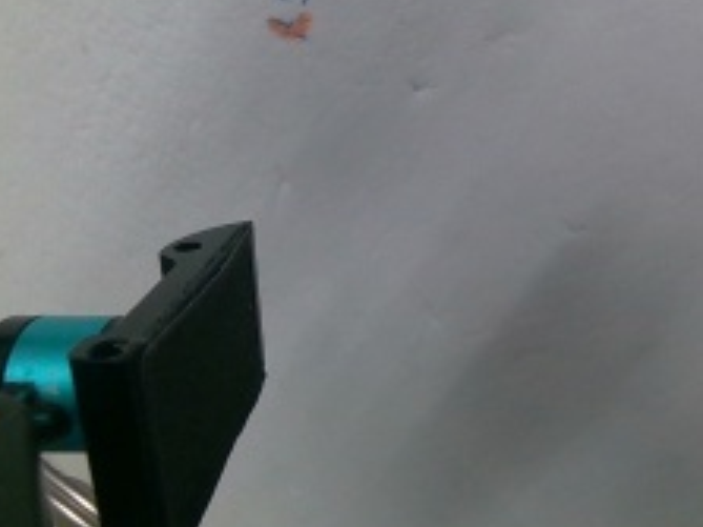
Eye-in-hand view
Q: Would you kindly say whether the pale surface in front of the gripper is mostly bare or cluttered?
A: Mostly bare
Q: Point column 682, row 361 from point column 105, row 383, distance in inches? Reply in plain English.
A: Close to 4.5 inches.
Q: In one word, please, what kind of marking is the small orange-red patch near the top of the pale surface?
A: Smudge
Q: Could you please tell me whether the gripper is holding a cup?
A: No, it isn't.
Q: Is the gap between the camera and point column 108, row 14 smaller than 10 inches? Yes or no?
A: yes
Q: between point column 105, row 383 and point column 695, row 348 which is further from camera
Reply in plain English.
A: Point column 695, row 348 is the more distant one.
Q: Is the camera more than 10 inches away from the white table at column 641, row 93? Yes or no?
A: no
